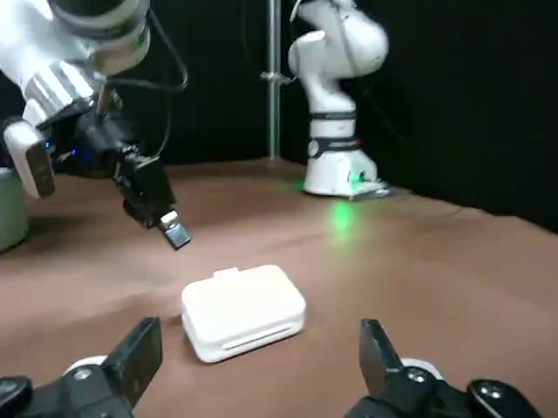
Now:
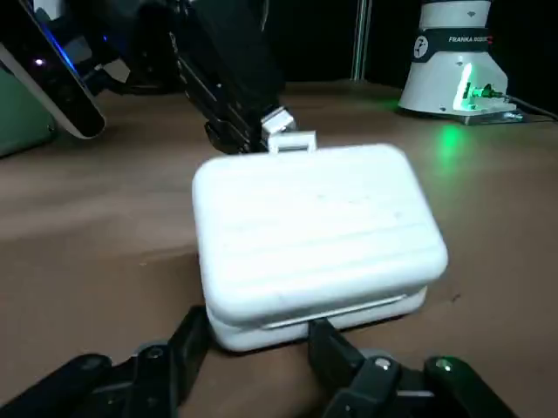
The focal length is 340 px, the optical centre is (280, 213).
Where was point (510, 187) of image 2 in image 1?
[367, 251]
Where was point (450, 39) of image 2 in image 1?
[332, 144]
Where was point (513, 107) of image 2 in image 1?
[383, 184]
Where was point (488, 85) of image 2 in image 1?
[362, 173]
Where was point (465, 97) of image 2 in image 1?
[347, 181]
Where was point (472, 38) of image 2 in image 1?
[347, 142]
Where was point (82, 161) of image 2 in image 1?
[62, 257]
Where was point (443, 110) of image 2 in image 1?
[333, 191]
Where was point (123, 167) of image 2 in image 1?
[99, 260]
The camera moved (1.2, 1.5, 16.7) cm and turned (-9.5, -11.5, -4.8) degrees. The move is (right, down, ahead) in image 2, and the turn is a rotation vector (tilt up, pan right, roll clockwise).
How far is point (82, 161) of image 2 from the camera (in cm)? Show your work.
In image 1: (62, 257)
Lens distortion: small
Corrected for the turn = (62, 257) rotated by (9.5, 11.5, 4.8) degrees = (149, 185)
Shift in x = 149 - 82 = 67 px
Pixels from centre = 149 - 280 = -131 px
Depth = (focal length · move right - pixels from centre · move ahead) / shift = (340 · 1.2 - (-131) · 16.7) / 67 = (408 - (-2187.7)) / 67 = 2595.7 / 67 = 38.7 cm
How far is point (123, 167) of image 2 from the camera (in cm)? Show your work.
In image 1: (99, 260)
Lens distortion: small
Corrected for the turn = (99, 260) rotated by (9.5, 11.5, 4.8) degrees = (179, 190)
Shift in x = 179 - 123 = 56 px
Pixels from centre = 179 - 280 = -101 px
Depth = (focal length · move right - pixels from centre · move ahead) / shift = (340 · 1.2 - (-101) · 16.7) / 56 = (408 - (-1686.7)) / 56 = 2094.7 / 56 = 37.4 cm
